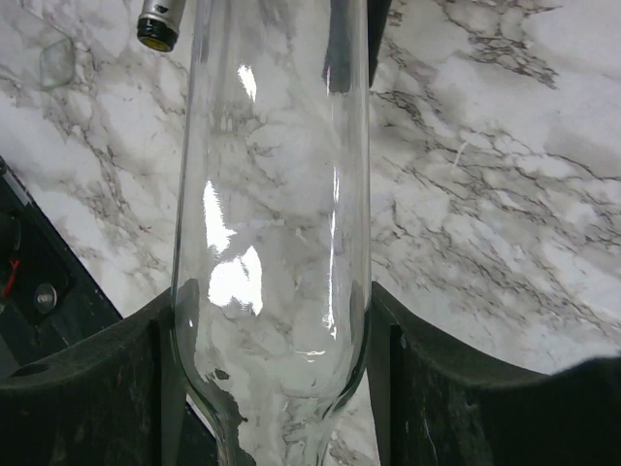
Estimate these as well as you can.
Question: Taking 80 millimeters as the threshold, is the surface at (157, 305) beyond it from the camera? (yes/no)
Answer: yes

Question: In this picture, how far from the camera is the surface at (195, 262)? Reply in plain English.
Answer: It's 119 millimeters away.

Question: How long would a straight line from the surface at (245, 206) to the surface at (157, 305) be? Reply in plain English.
Answer: Looks like 37 millimeters.

Question: In this picture, how far from the camera is the surface at (80, 395)? Reply in plain English.
Answer: It's 62 millimeters away.

Question: Could you estimate how far the surface at (245, 206) is from the camera? Reply in plain English.
Answer: Looks like 119 millimeters.

Question: The surface at (414, 149) — depth? Reply in plain English.
Answer: Close to 320 millimeters.

Question: Give the depth of the surface at (491, 158) relative to the camera. Reply in plain English.
Answer: Maybe 304 millimeters.

Question: Estimate how far from the lens the surface at (167, 145) is. Reply in plain English.
Answer: It's roughly 389 millimeters from the lens.

